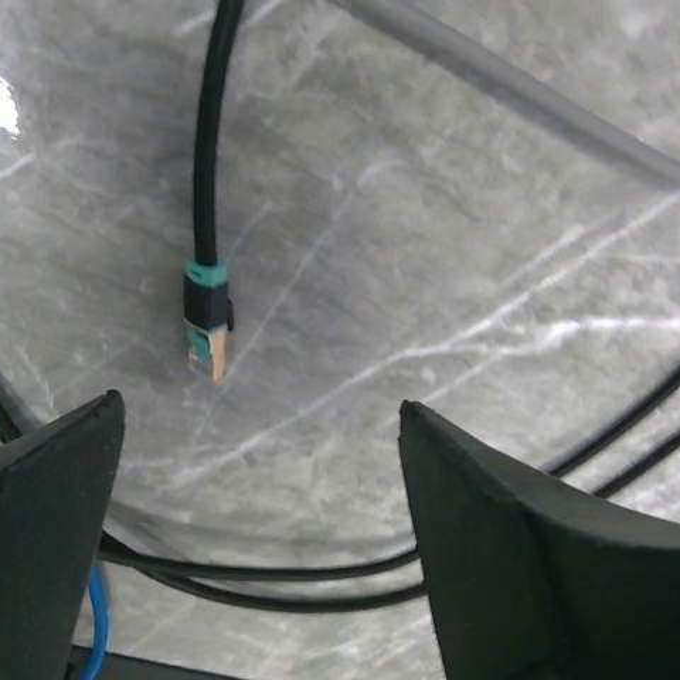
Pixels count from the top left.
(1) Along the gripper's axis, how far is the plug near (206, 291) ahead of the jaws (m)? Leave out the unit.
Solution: 0.035
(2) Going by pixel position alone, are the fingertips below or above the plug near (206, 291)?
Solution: below
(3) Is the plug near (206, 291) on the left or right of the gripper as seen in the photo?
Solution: left
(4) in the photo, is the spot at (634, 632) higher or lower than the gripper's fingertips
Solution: lower
